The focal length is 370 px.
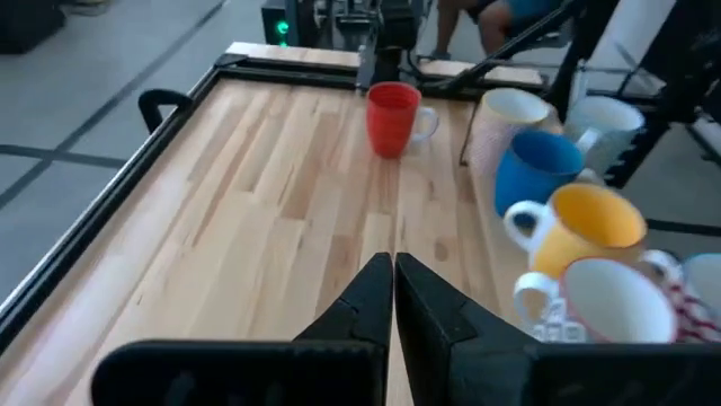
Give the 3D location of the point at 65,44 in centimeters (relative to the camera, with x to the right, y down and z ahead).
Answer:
(-229.1, -124.5, 278.5)

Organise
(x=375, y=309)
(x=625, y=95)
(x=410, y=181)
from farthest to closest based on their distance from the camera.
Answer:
(x=625, y=95) > (x=410, y=181) > (x=375, y=309)

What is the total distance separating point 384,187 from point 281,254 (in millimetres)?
197

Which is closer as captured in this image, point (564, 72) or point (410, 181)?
point (410, 181)

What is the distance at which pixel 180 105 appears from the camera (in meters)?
0.683

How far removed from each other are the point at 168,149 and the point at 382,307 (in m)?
0.665

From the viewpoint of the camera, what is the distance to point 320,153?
63.8 cm

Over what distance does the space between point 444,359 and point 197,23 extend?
378.2cm

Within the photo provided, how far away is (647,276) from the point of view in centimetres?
32.5

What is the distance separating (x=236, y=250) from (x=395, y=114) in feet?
0.996

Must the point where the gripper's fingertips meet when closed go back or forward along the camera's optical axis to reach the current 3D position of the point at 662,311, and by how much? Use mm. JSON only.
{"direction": "forward", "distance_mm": 171}

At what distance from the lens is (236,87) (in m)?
0.779

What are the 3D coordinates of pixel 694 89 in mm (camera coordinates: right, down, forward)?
(649, -228, 707)

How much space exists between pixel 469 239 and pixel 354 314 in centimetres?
47.8

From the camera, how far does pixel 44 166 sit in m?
1.832

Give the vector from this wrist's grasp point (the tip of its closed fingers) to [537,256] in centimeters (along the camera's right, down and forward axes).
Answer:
(17.7, 3.5, 28.0)

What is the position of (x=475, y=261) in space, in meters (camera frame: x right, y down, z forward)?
(0.154, 0.075, 0.495)

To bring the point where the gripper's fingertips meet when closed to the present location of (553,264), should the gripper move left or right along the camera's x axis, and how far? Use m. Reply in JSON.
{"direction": "right", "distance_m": 0.183}

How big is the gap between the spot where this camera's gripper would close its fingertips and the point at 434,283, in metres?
0.027

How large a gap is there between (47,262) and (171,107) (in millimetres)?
359

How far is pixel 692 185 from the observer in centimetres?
189.8

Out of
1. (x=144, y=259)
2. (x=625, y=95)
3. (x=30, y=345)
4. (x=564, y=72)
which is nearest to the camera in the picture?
(x=30, y=345)

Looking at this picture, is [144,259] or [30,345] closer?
[30,345]

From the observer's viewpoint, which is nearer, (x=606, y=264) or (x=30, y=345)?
(x=606, y=264)

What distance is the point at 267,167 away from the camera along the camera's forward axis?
60.9 centimetres

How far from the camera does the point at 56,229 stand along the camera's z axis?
1.558 meters

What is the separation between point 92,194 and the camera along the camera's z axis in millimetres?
1706
